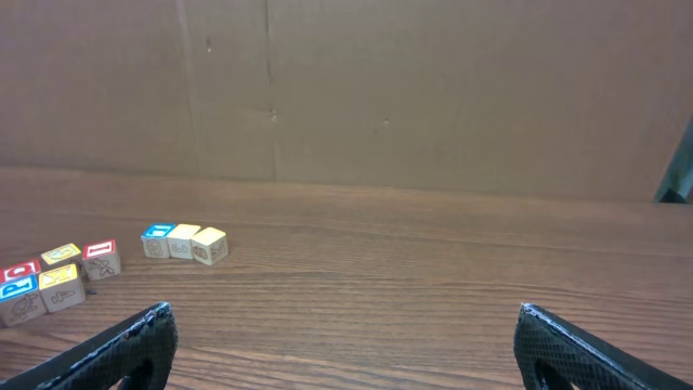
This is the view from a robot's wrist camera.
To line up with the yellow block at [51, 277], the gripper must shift left.
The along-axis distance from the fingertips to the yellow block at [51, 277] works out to 20.6 centimeters.
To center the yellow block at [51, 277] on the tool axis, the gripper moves 29.2 centimeters to the left and 14.9 centimeters down.
